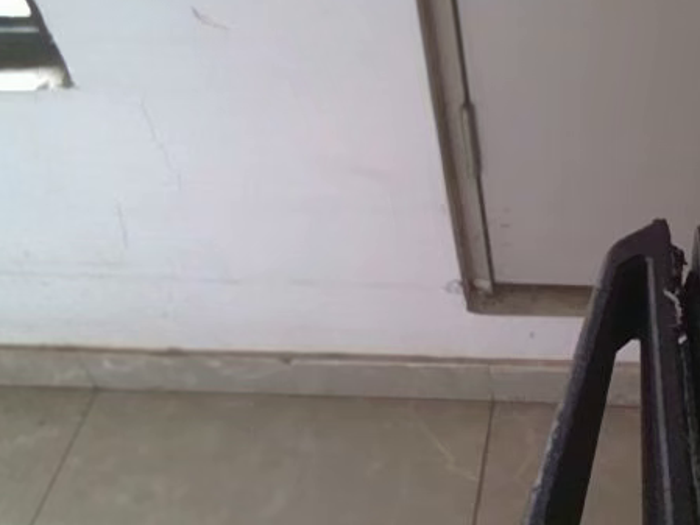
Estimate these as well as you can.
Estimate the distance between the camera and the point at (x=33, y=206). (Unit: feet) Leave out the unit.
Answer:
4.6
Tell me the distance from the camera to the point at (x=64, y=486). (Unit: feet) Leave out the unit.
Answer:
5.0
The point at (x=109, y=461) is further than the point at (x=254, y=0) by how much? (Unit: feet) Leave out the unit.
Answer:
1.4
